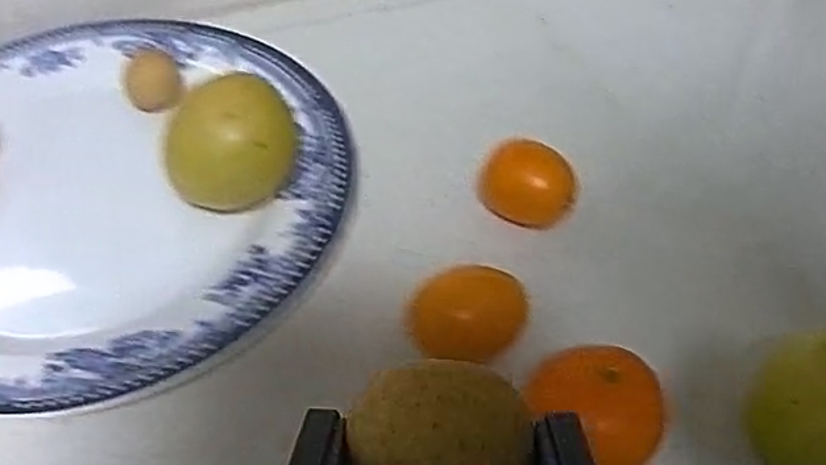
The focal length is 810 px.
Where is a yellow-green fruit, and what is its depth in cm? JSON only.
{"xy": [438, 437], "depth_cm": 11.0}
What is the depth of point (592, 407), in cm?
21.2
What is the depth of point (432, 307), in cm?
24.2
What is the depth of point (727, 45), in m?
0.430
